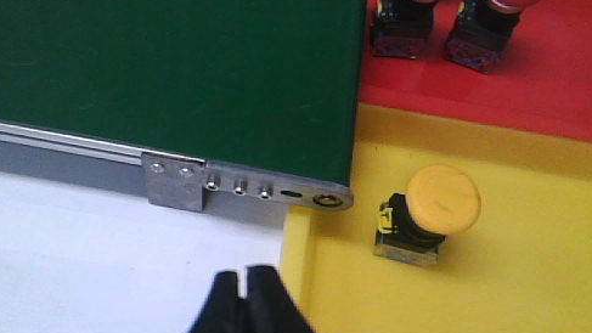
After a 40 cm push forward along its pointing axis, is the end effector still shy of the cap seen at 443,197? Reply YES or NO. NO
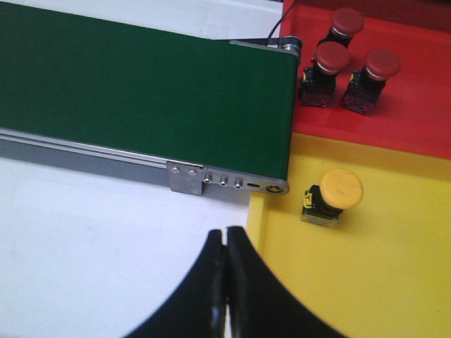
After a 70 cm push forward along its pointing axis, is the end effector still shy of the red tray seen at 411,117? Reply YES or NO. NO
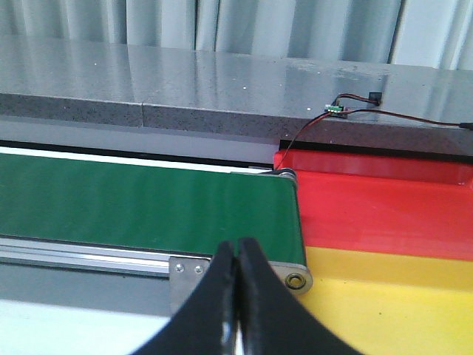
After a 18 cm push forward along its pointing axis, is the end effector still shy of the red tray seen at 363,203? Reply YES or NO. YES
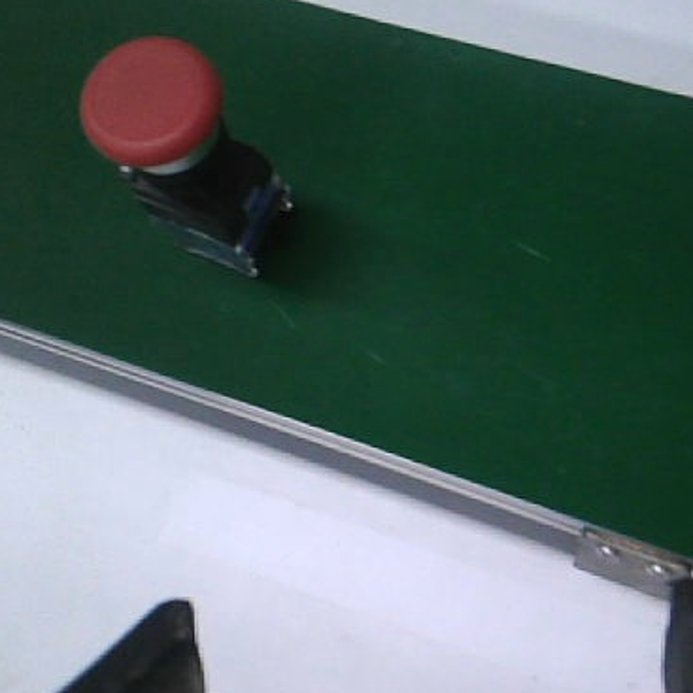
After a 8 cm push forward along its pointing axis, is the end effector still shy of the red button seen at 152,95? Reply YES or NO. YES
